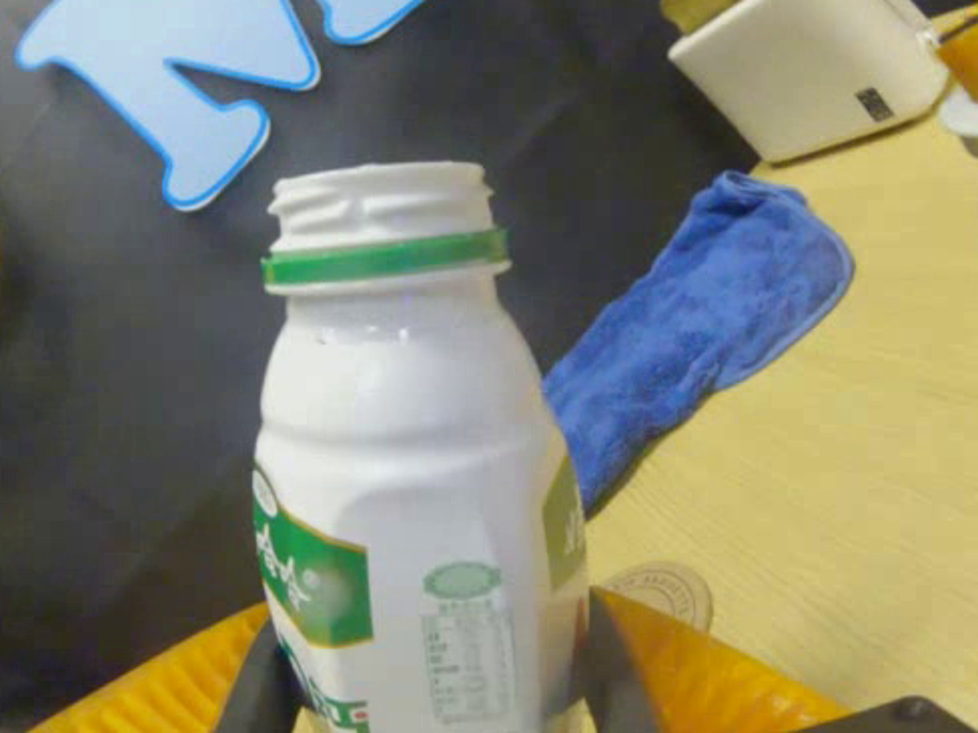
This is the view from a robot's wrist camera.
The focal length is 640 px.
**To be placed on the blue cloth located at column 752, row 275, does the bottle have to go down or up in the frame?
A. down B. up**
B. up

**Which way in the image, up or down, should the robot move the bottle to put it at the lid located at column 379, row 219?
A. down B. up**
B. up

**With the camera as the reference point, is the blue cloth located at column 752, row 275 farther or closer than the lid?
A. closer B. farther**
B. farther

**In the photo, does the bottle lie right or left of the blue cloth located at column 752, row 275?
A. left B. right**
A. left

